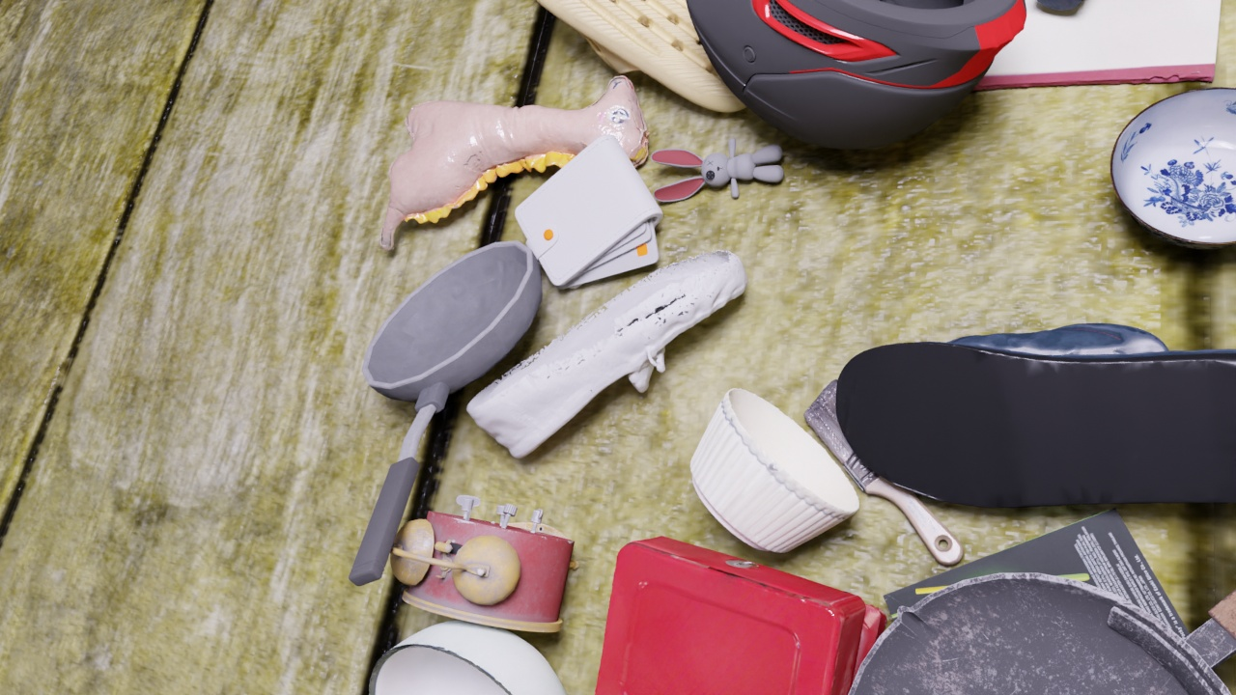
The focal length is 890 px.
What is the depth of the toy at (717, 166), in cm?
74.9
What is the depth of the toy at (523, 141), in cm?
83.8
